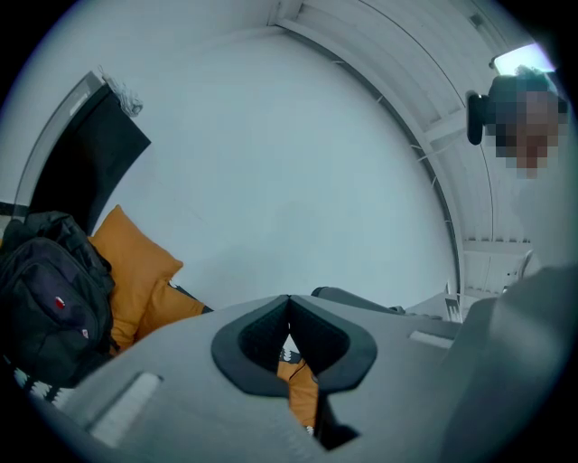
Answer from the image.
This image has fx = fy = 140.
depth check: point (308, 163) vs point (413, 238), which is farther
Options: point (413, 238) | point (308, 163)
point (413, 238)
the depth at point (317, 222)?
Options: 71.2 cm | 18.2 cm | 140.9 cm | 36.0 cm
71.2 cm
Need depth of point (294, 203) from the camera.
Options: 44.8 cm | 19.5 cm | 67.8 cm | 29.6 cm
67.8 cm
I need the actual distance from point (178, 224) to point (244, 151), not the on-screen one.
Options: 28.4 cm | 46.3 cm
46.3 cm
